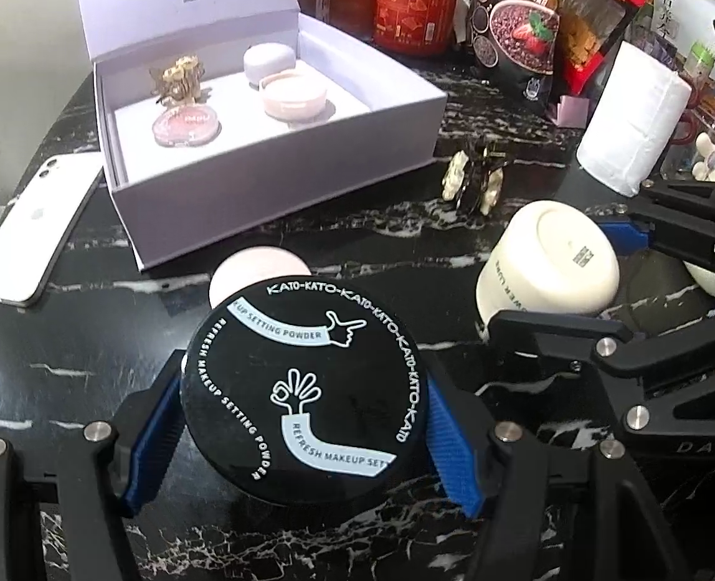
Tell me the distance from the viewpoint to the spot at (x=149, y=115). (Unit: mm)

279

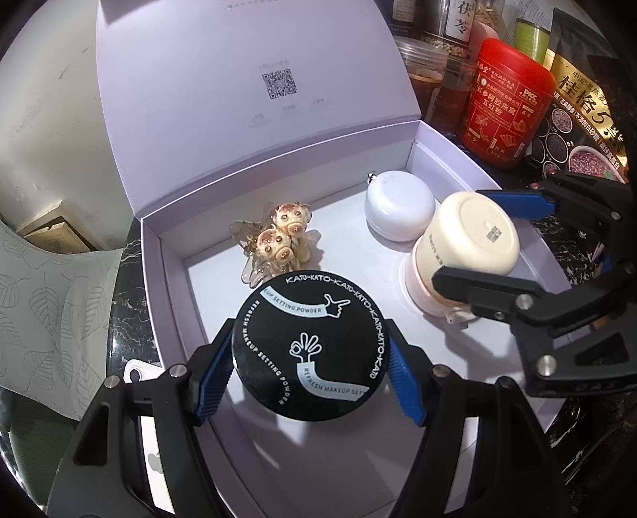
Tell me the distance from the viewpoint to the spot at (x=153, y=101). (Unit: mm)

101

